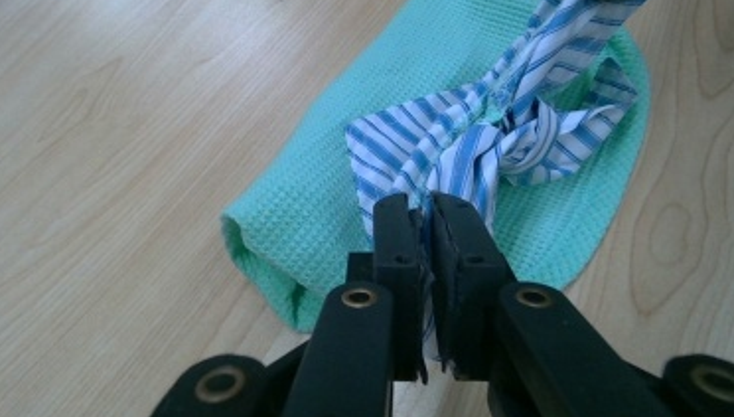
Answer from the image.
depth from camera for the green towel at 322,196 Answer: 14.7 centimetres
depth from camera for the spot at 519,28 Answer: 18.3 centimetres
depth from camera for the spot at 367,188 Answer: 14.1 centimetres
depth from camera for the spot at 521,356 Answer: 6.1 centimetres
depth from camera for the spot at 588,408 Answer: 4.8 centimetres
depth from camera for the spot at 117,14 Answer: 25.8 centimetres
